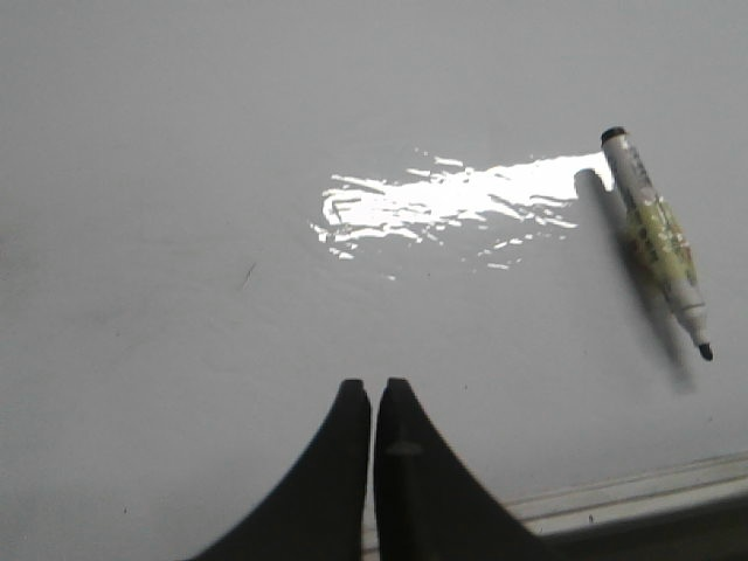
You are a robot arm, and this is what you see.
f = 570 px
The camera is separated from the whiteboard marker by 28.3 cm.
